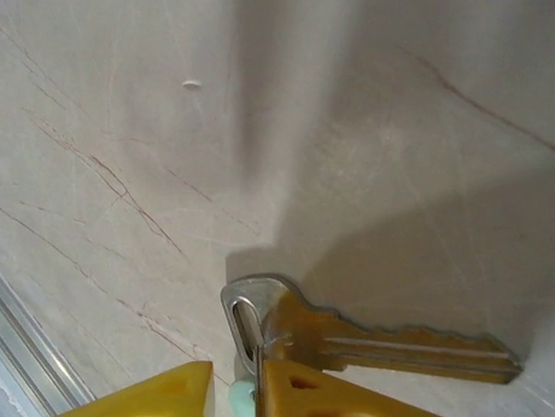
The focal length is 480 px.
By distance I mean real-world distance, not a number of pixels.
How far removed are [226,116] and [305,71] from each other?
0.058ft

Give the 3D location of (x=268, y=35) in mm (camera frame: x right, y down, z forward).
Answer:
(-1, -26, 71)

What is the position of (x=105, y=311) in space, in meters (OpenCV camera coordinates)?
(-0.050, 0.030, 0.132)

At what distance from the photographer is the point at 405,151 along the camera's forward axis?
0.218 ft

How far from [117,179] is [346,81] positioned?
6.1 centimetres

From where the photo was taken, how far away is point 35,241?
0.142 meters

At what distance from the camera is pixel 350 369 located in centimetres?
8.8

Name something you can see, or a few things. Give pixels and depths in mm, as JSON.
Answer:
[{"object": "key", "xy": [302, 334], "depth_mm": 89}]

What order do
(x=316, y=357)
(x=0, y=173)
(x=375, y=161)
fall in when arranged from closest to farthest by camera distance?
(x=375, y=161), (x=316, y=357), (x=0, y=173)

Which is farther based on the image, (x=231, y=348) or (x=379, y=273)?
(x=231, y=348)

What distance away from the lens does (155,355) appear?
0.414ft

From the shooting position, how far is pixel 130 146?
9.9 cm

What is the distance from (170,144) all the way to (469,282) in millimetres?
58

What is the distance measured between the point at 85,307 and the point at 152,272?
1.66 inches

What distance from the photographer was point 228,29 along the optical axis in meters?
0.075

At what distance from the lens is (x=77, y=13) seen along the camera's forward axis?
92 millimetres

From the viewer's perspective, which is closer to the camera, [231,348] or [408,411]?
[408,411]

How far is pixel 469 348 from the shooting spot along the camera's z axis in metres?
0.072
